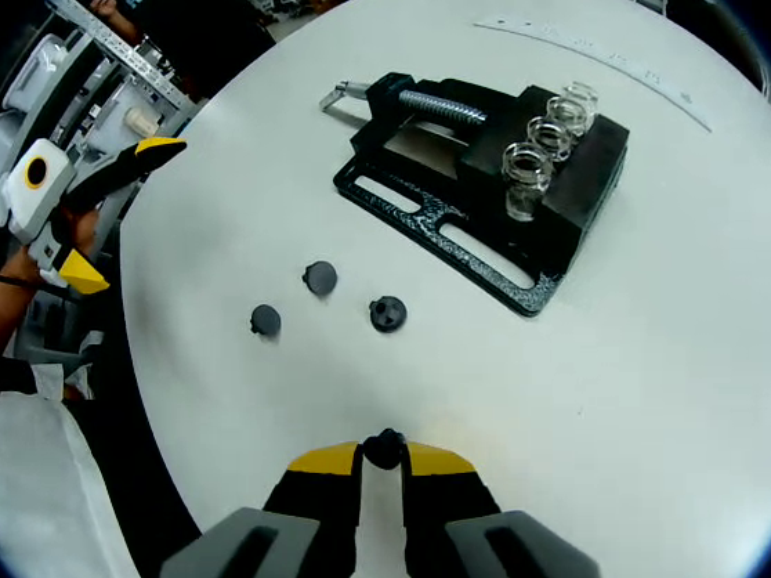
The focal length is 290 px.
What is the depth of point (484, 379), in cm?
12.6
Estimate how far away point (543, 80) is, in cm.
15.9
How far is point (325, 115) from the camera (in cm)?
22.6
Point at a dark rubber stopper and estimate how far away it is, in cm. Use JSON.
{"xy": [386, 310], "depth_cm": 13.8}
